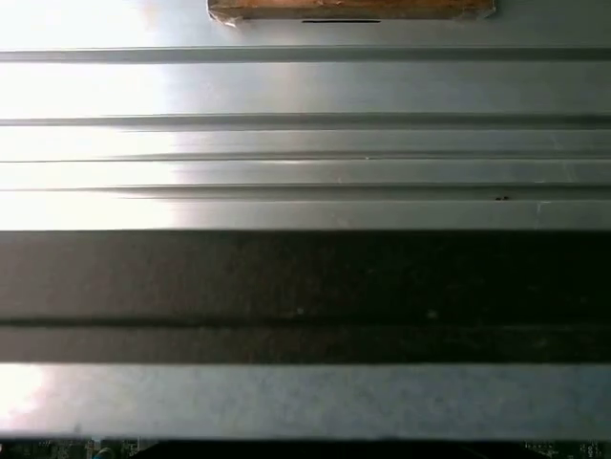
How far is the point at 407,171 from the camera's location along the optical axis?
215 mm

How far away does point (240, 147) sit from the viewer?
0.214 metres

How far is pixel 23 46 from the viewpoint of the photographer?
215 millimetres

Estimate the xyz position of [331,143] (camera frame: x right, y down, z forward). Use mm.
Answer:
(16, -50, 214)

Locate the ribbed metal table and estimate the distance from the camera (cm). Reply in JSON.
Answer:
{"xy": [305, 143], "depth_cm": 21.3}

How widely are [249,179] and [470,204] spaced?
0.127 meters

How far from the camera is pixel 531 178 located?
21.6cm

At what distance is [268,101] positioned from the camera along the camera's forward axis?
21.3cm

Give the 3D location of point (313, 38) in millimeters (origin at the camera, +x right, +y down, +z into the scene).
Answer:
(6, -111, 215)

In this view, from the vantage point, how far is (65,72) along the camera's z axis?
8.43 inches

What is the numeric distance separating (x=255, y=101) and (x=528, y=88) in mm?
155

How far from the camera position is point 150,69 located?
215mm

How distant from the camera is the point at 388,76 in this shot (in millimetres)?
214

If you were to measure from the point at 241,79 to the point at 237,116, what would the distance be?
2.1 centimetres

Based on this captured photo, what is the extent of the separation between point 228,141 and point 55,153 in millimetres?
99
